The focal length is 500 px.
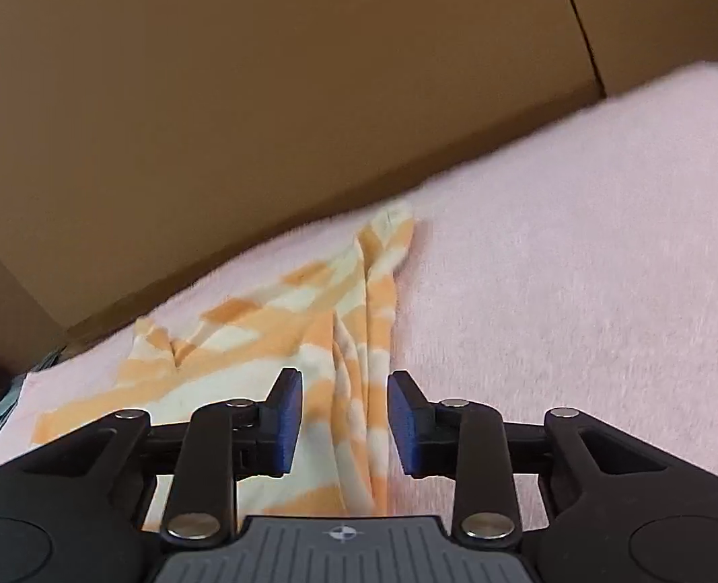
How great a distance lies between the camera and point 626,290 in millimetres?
206

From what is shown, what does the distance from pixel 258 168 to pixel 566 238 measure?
26.6 centimetres

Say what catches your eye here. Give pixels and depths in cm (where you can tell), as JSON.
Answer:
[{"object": "boxes", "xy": [205, 56], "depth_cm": 35.1}, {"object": "blanket", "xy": [278, 358]}]

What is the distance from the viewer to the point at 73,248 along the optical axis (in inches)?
18.10

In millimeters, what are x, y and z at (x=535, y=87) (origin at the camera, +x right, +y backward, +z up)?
(150, -373, 169)

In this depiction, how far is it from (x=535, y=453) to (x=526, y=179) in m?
0.28

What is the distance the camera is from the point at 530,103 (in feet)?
1.25

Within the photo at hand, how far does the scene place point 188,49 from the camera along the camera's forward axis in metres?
0.35

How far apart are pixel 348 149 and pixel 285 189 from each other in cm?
6.7

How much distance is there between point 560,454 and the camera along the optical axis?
7.6 centimetres

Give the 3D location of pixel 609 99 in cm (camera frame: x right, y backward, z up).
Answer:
(22.1, -37.3, 16.5)

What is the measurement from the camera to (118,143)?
393mm

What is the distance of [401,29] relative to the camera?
34.3 centimetres

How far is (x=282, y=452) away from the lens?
94 mm

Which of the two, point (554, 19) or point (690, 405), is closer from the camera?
point (690, 405)

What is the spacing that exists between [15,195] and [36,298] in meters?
0.14

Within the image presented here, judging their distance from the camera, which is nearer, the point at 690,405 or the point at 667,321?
the point at 690,405
